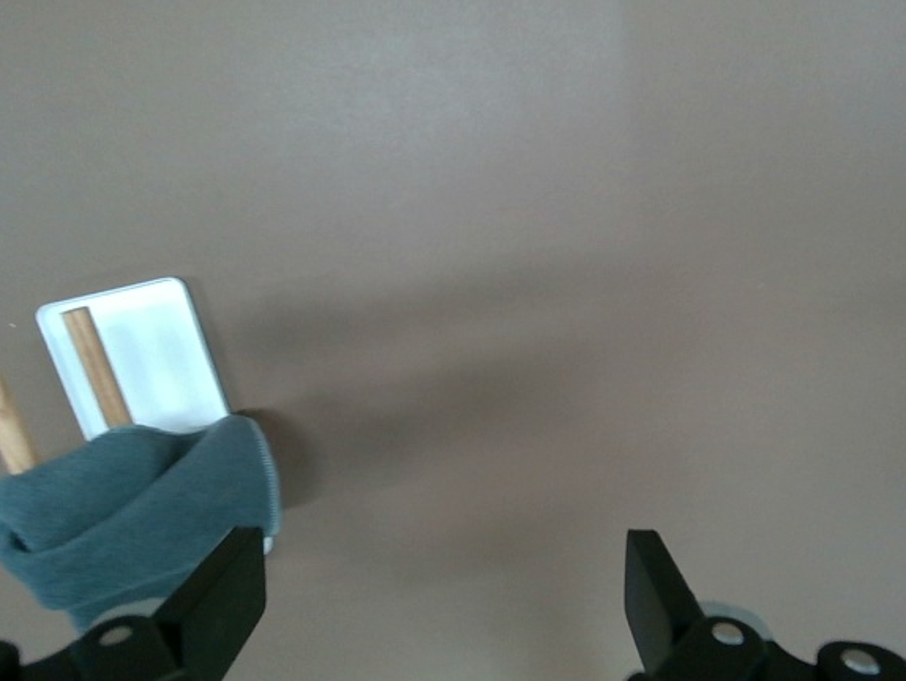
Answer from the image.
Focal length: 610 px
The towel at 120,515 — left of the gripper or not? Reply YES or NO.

YES

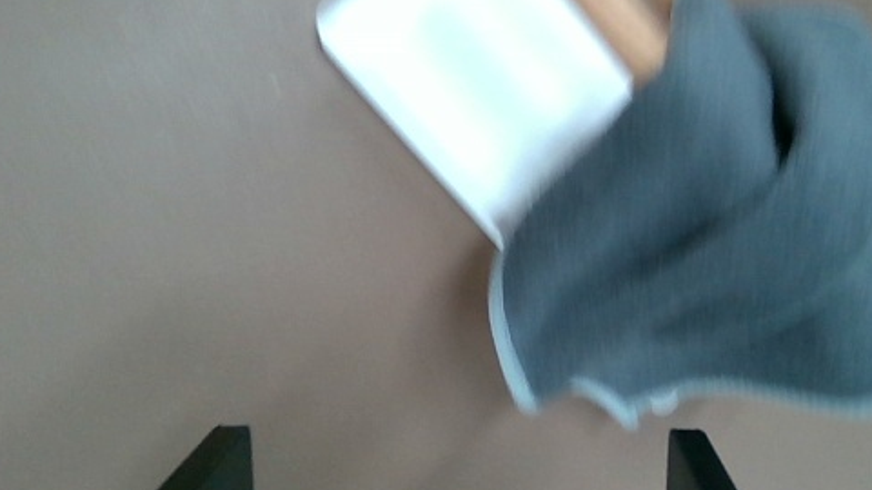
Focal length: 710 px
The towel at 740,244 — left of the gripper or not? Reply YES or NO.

NO

